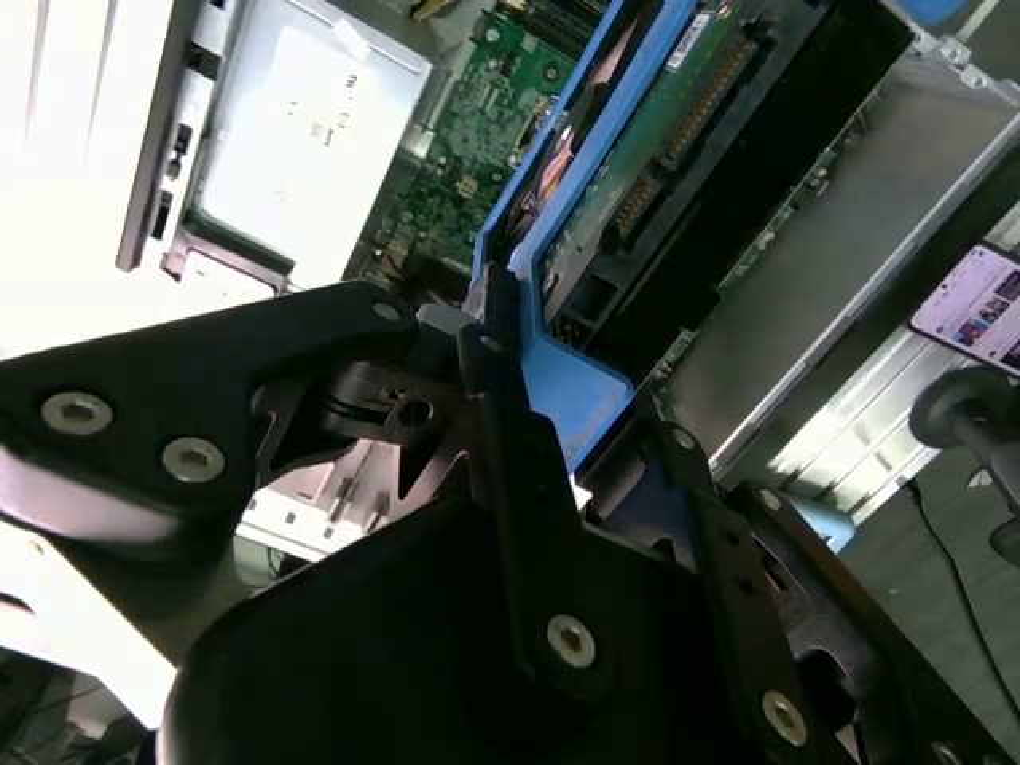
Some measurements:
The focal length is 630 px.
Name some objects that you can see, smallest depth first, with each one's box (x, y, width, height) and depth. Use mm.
1. green circuit board: [542, 0, 212, 290]; 120 mm
2. green circuit board: [373, 13, 201, 260]; 403 mm
3. smartphone: [910, 242, 110, 134]; 481 mm

